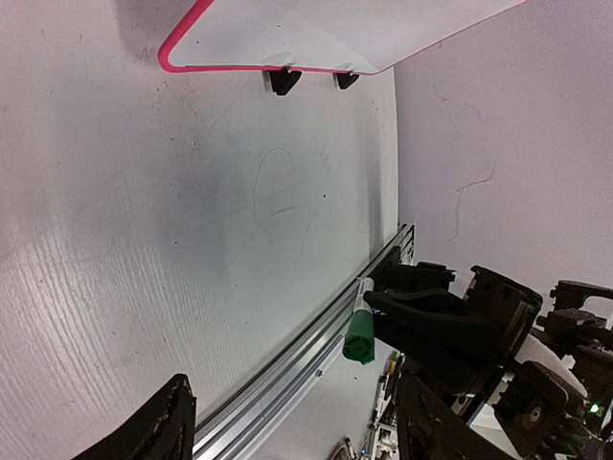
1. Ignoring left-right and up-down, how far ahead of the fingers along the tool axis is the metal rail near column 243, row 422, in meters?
About 0.124 meters
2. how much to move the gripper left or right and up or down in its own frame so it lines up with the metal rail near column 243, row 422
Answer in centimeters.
6.1 centimeters to the left and 24.1 centimeters down
